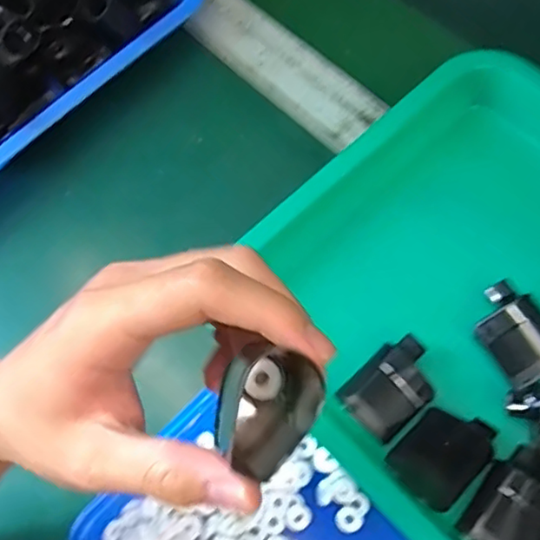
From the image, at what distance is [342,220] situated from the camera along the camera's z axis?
381 millimetres

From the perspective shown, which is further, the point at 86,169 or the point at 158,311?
the point at 86,169

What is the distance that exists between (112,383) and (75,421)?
0.055 ft

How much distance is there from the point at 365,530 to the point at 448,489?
0.063 meters

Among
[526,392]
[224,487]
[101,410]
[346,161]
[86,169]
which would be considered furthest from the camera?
[86,169]

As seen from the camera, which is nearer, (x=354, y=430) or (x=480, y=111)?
(x=354, y=430)

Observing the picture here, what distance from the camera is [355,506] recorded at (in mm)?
354

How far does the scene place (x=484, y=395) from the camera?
346 millimetres

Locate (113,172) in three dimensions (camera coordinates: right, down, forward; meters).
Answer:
(-0.116, -0.073, 0.457)

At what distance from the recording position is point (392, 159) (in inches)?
15.46

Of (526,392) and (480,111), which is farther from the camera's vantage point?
(480,111)

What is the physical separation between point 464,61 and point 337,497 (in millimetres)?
280

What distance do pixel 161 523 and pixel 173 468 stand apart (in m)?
0.185

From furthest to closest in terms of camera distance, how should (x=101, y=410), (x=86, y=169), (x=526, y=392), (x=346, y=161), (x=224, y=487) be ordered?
(x=86, y=169), (x=346, y=161), (x=526, y=392), (x=101, y=410), (x=224, y=487)

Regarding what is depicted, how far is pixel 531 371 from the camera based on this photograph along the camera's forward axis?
335 millimetres

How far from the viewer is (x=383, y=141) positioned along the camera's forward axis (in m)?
0.391

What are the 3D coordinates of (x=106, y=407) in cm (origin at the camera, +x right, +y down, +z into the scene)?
(-5.3, 4.5, 20.0)

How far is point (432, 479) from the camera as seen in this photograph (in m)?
0.315

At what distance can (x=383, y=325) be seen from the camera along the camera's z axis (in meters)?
0.364

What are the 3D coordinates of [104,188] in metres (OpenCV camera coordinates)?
(-0.122, -0.060, 0.454)

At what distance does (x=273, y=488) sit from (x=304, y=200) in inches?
6.64

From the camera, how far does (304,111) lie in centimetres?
47.1

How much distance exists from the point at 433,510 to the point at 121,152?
0.322 meters
